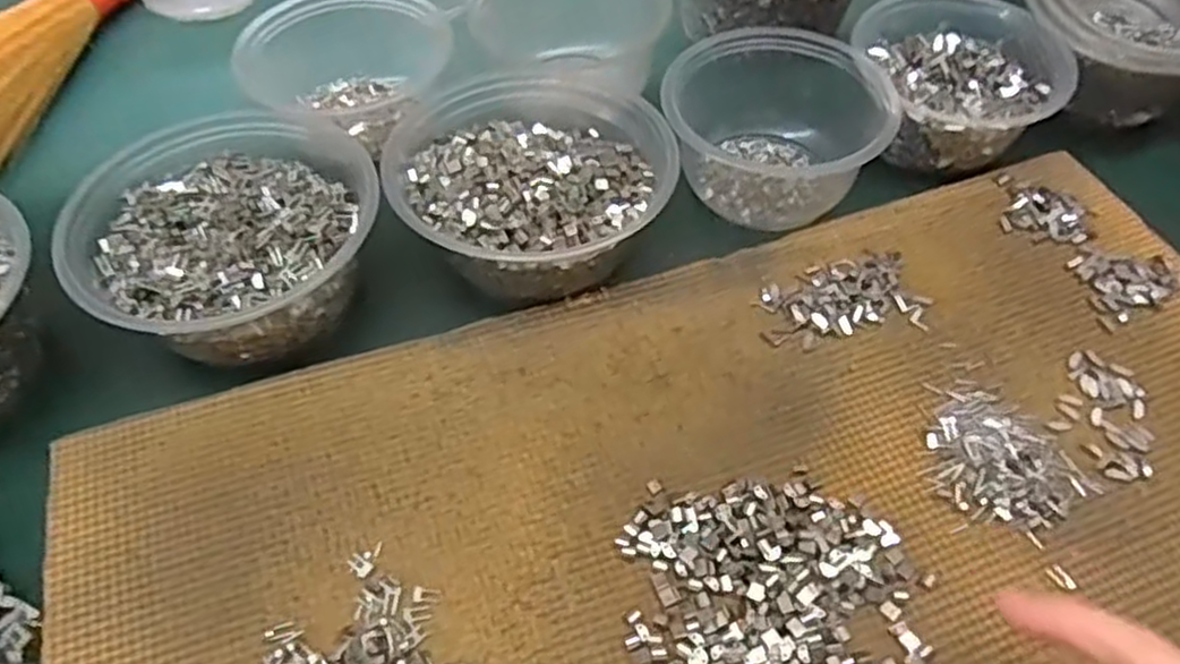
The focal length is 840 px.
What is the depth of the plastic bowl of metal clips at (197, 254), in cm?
39.8
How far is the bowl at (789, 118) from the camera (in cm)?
44.6
